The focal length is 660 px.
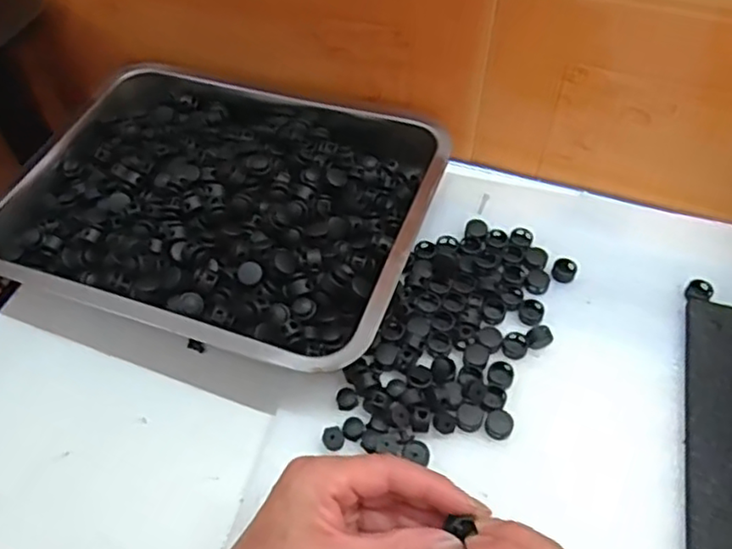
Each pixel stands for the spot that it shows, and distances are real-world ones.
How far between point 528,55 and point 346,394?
275mm

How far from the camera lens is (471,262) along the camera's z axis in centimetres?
48.2

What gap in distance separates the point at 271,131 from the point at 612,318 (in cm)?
29.5

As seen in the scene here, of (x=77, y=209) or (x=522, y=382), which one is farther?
(x=77, y=209)

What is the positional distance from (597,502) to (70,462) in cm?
32.6

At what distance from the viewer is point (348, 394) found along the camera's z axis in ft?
1.404

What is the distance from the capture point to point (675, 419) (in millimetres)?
422

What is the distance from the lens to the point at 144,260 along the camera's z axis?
0.446m

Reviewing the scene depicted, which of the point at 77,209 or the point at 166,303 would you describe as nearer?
the point at 166,303

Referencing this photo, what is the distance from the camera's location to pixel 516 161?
1.841 feet

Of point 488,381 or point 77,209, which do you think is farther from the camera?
point 77,209

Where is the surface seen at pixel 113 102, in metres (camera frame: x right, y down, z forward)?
(-0.220, -0.150, 0.569)

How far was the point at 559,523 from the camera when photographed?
0.385m

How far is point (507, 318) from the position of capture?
1.519ft

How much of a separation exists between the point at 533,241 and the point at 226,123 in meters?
0.266

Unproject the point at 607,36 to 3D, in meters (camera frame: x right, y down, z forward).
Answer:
(0.164, -0.162, 0.449)

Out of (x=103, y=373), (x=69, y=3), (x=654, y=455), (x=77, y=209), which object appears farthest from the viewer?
(x=69, y=3)

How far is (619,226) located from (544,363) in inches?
5.53

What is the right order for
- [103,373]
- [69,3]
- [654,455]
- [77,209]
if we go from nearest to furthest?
[654,455] → [103,373] → [77,209] → [69,3]

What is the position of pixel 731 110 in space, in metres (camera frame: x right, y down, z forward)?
(0.256, -0.115, 0.466)

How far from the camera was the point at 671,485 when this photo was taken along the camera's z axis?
0.398m

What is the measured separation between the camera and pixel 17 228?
504 mm

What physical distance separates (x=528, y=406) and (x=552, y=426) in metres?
0.018
